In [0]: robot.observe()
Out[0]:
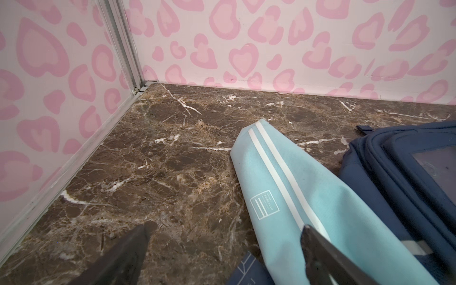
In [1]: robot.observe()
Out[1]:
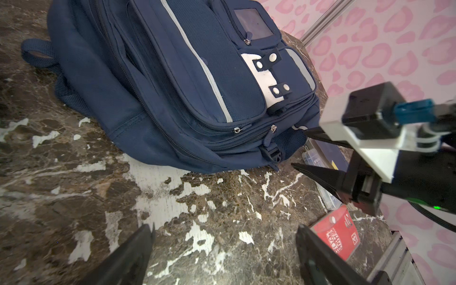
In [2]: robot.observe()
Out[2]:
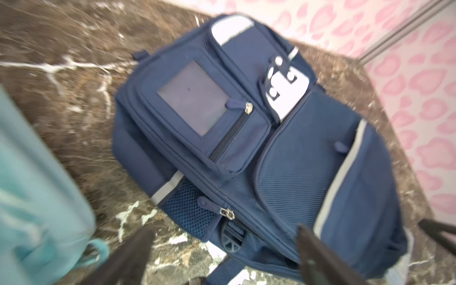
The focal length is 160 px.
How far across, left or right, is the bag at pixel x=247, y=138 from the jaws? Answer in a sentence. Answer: It comes to 3.6 cm to the right.
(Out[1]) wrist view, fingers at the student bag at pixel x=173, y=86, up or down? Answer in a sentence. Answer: It has to go up to point at the student bag at pixel x=173, y=86.
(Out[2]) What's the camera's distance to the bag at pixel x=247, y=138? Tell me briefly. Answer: Roughly 22.0 cm from the viewpoint.
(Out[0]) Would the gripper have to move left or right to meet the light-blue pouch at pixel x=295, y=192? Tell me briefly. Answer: Right.
